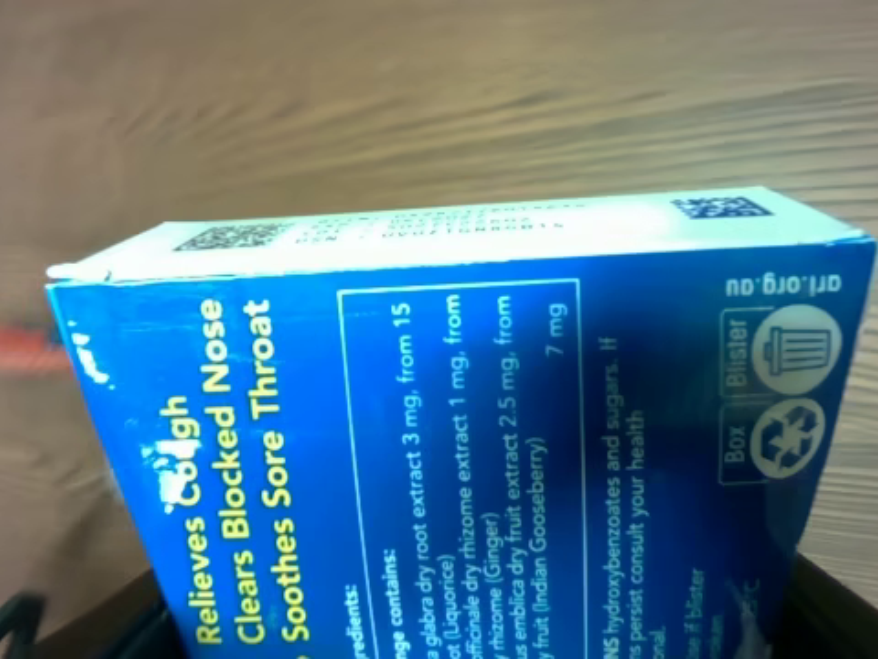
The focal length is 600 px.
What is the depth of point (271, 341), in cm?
6.0
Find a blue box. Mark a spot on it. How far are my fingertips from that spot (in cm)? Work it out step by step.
Where the fingertips would meet: pixel (483, 545), depth ≈ 9.5 cm
Blue box: pixel (463, 418), depth ≈ 6.3 cm
Forward = object depth − fingertip depth = 6.3 − 9.5 = -3.2 cm
Right of the fingertips ≈ -0.2 cm
Down from the fingertips ≈ -2.5 cm
Total distance = √(forward² + right² + down²) = √((-3.2)² + (-0.2)² + (-2.5)²) = 4.1 cm
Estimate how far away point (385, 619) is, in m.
0.070
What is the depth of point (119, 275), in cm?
6.0
